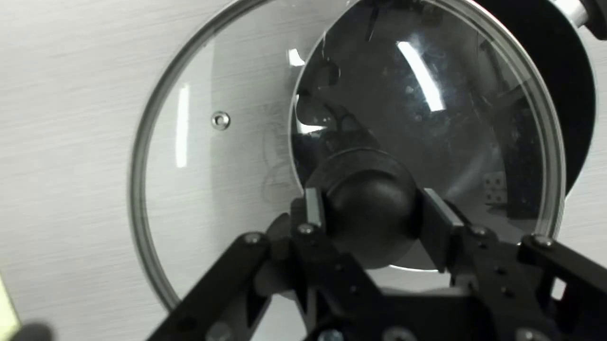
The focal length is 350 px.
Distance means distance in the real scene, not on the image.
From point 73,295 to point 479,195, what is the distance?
50.2 cm

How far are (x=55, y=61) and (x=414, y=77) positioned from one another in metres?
0.39

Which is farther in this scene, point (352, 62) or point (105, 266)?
point (105, 266)

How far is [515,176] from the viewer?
0.22 meters

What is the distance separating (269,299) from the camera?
0.391ft

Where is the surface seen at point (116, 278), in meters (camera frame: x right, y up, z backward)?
(-0.245, -0.139, -0.454)

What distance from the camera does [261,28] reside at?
0.38m

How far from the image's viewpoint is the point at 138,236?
20.7 cm

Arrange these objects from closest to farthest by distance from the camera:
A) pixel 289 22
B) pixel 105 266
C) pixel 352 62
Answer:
pixel 352 62 → pixel 289 22 → pixel 105 266

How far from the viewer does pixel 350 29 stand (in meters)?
0.21

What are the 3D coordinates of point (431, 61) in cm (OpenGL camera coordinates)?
(7.6, 6.6, -20.9)

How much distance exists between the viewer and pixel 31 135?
0.41m

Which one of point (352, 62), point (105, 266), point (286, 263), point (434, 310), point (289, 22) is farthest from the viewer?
point (105, 266)

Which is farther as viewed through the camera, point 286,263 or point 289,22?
point 289,22

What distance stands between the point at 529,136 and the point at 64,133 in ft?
1.52

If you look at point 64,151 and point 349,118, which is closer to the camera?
point 349,118

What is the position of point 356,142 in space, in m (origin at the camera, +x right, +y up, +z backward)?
(0.033, 0.019, -0.217)

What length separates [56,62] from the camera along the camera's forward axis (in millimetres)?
387

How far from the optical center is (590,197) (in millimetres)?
429

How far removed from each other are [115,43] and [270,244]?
1.211ft

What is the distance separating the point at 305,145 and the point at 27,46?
14.38 inches

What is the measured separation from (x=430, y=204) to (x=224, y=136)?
30.2cm

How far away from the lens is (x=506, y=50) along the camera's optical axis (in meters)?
0.20
